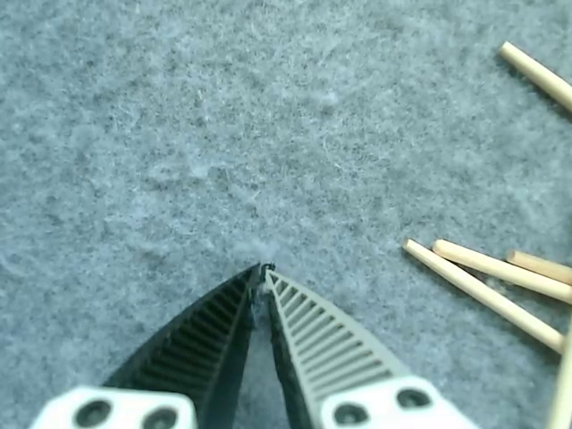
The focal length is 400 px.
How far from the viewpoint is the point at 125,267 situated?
13.4cm

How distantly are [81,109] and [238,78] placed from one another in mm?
54

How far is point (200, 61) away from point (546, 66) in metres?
0.122

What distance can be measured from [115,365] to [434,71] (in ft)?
0.480

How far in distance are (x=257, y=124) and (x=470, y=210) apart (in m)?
0.078

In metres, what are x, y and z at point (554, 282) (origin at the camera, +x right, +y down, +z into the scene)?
(0.087, 0.022, 0.131)

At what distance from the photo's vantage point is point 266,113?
13.9 centimetres

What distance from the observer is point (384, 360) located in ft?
0.287

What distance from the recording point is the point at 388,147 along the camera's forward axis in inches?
5.48

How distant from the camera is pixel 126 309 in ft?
0.437

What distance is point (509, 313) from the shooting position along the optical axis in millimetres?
131

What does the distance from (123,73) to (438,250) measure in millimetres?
123

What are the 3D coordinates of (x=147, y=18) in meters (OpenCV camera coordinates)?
(-0.048, -0.068, 0.141)

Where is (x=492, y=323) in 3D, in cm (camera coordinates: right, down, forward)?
(6.9, 3.6, 13.5)

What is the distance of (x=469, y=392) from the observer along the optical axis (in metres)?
0.133

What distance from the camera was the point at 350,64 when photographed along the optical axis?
0.141 m

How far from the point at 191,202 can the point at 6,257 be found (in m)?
0.064

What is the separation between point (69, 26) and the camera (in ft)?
0.460
